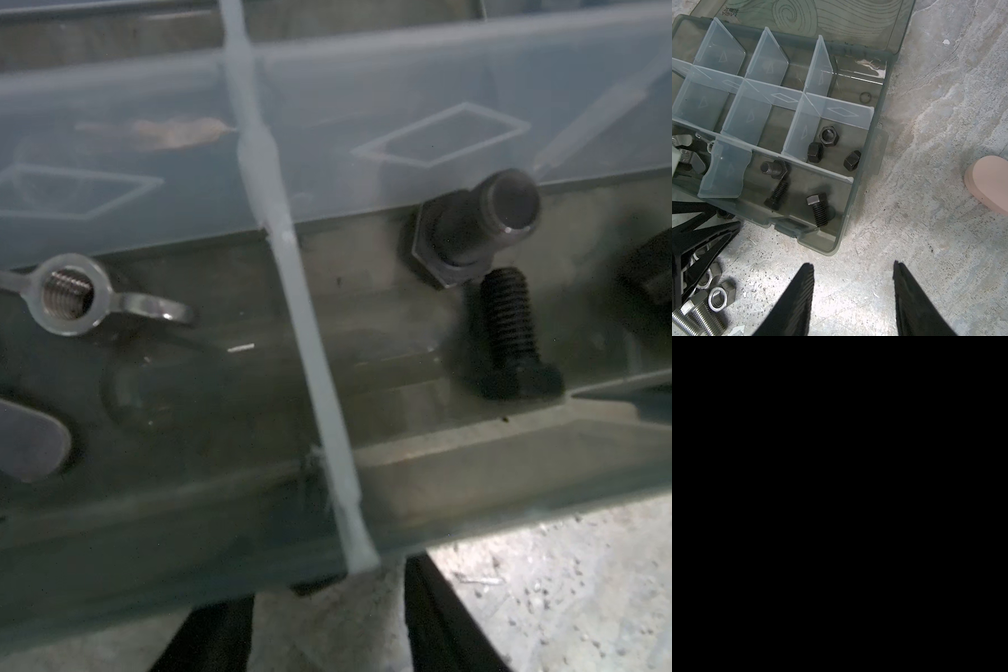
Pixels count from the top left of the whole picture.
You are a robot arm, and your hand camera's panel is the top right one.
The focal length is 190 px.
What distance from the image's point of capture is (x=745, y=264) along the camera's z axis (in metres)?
0.233

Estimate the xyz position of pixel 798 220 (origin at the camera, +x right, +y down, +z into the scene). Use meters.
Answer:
(-0.048, 0.057, 0.226)

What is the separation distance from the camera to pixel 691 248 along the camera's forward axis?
16.8 cm

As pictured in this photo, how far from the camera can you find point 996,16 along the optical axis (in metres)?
0.225

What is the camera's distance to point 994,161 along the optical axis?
174 millimetres

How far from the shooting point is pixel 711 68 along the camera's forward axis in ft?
0.813

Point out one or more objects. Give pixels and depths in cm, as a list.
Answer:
- organizer case (842,224): 17.1 cm

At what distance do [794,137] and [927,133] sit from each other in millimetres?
150

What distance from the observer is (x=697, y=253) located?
0.209 metres

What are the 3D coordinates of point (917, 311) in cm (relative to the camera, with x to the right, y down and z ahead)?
(2.6, 4.4, 6.2)

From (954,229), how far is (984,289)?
0.186 feet

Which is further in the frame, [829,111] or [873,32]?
[873,32]

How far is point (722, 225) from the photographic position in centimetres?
21.1

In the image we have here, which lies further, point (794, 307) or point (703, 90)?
point (703, 90)

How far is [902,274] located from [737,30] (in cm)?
30.9

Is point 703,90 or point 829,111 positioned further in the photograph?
point 703,90

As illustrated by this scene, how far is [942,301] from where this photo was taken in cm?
18.4

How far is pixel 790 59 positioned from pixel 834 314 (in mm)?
296
